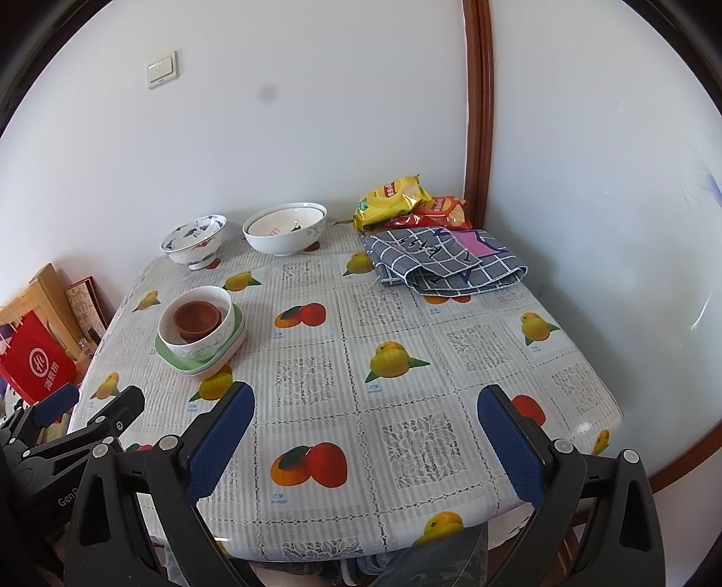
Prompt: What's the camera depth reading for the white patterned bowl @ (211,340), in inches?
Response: 13 inches

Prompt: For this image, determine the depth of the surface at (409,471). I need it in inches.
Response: 10 inches

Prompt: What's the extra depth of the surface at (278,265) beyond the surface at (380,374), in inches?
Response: 8 inches

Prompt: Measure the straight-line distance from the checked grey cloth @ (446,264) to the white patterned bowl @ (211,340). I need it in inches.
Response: 16 inches

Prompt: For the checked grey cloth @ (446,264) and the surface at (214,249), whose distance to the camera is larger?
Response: The surface at (214,249)

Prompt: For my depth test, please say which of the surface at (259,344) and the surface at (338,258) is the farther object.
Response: The surface at (338,258)

